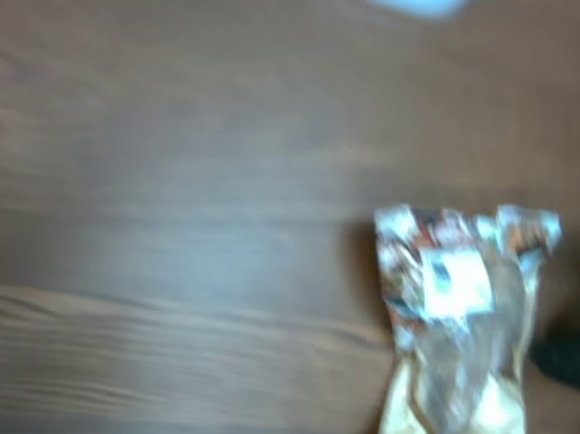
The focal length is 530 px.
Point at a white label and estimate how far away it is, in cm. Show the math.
Pixel: (456, 282)
Edges: (455, 249), (460, 317)
Apparent span = √((460 − 455)² + (317 − 249)²) = 68 px
True span ≈ 4.4 cm
Depth = focal length × true span ÷ apparent span = 530 × 4.4 ÷ 68 = 34.3 cm
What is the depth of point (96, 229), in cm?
29.9
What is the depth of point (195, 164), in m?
0.319
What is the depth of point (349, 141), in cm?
35.7
